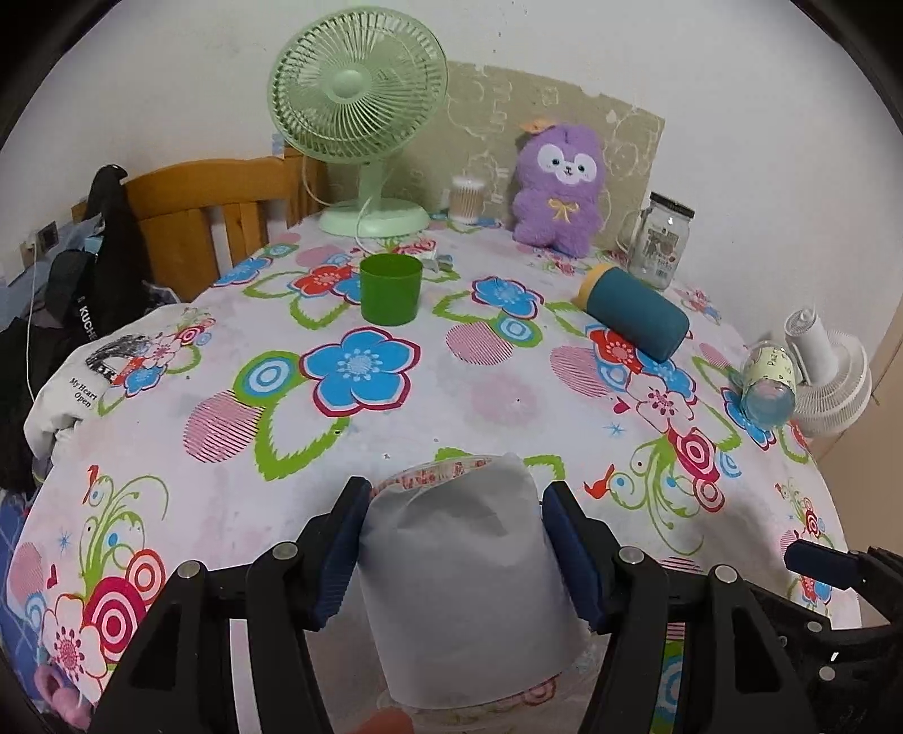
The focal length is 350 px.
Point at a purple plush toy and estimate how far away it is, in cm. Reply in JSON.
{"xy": [559, 187], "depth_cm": 41.2}
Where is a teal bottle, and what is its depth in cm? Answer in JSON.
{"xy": [635, 320], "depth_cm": 28.5}
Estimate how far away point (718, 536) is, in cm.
16.3
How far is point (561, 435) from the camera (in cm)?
21.3
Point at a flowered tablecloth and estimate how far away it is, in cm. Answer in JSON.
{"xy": [395, 441], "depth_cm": 19.4}
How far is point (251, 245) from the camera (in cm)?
57.0
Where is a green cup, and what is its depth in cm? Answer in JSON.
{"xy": [391, 289], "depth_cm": 25.4}
